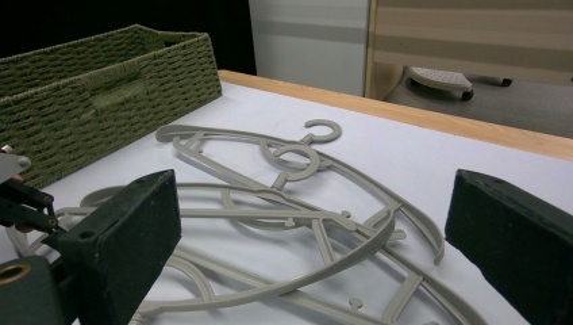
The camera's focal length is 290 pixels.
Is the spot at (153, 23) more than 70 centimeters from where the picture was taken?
Yes.
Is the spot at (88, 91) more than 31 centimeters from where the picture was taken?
Yes.
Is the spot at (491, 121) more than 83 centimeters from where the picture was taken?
Yes.
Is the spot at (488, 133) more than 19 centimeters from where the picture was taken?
Yes.
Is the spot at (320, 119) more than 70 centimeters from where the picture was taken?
No.
